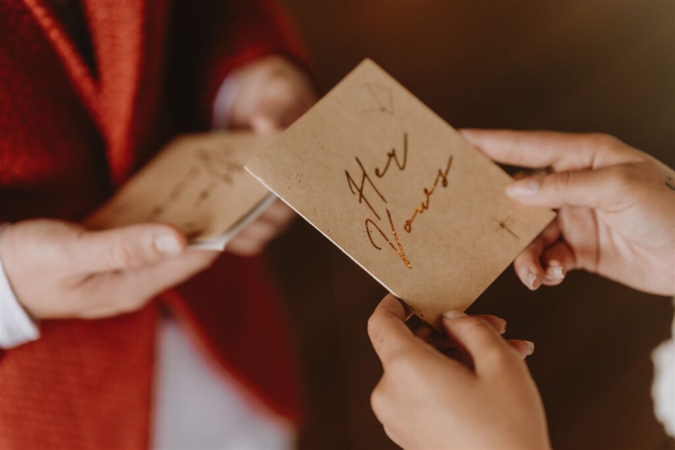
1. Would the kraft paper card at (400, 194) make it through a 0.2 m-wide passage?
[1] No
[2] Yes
[2]
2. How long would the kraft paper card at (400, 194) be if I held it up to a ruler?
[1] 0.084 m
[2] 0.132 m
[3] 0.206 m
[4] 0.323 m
[2]
